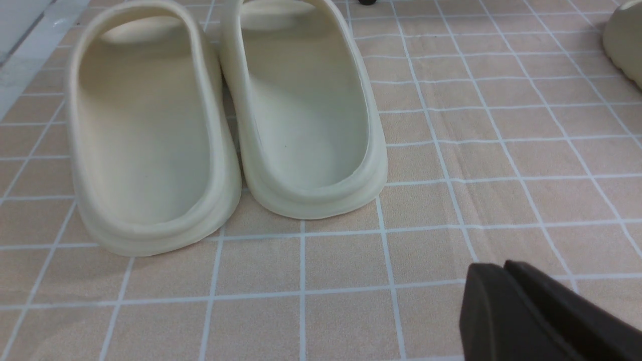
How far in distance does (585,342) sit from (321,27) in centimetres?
35.4

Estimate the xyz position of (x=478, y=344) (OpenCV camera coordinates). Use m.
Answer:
(0.035, 0.036, 0.104)

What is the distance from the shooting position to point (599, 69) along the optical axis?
0.40m

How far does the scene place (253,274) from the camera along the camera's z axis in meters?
0.25

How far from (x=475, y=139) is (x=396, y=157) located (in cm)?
6.2

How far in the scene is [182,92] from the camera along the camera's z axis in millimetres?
345

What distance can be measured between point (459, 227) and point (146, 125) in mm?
223

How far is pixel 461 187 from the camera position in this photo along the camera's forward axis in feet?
0.98

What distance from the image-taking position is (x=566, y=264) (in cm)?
25.5

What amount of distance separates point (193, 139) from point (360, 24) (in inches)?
9.45

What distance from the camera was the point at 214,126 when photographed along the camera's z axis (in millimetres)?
287

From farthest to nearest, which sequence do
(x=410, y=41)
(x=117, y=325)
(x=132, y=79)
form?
1. (x=410, y=41)
2. (x=132, y=79)
3. (x=117, y=325)

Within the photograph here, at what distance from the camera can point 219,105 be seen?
318 mm

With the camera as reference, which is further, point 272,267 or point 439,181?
point 439,181

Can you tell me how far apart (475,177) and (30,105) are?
0.35m

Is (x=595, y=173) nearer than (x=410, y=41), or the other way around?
(x=595, y=173)

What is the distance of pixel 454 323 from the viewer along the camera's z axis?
0.757ft

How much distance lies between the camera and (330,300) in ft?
0.79

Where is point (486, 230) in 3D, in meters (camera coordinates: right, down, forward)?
(0.098, 0.027, 0.273)

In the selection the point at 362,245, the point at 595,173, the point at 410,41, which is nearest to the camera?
the point at 362,245

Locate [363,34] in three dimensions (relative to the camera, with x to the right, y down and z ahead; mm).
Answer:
(40, -149, 448)

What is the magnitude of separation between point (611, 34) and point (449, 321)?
13.29 inches

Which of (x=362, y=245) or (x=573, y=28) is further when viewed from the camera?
(x=573, y=28)
